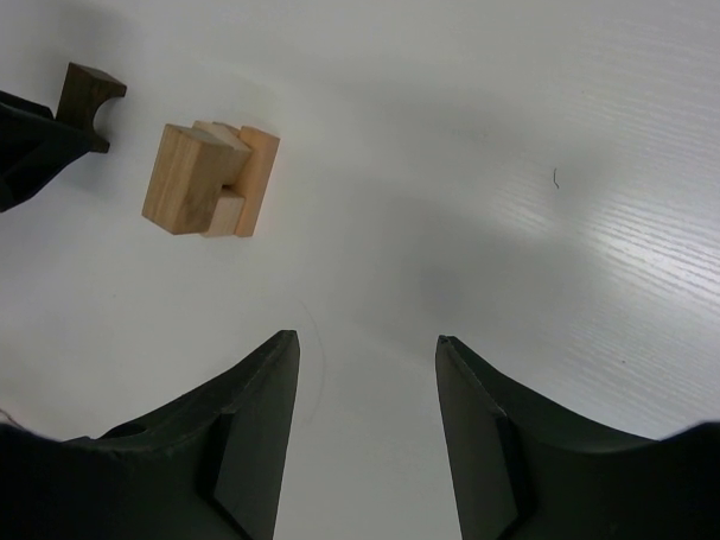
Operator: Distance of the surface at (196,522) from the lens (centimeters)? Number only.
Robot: 6.5
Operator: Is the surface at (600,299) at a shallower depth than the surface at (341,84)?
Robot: Yes
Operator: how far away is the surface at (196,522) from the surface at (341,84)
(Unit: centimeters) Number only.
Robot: 28.7
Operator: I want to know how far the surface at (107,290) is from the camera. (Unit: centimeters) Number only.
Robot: 41.7
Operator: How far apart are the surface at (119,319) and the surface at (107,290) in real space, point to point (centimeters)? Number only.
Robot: 2.8
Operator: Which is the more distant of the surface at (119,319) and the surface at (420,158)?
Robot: surface at (119,319)
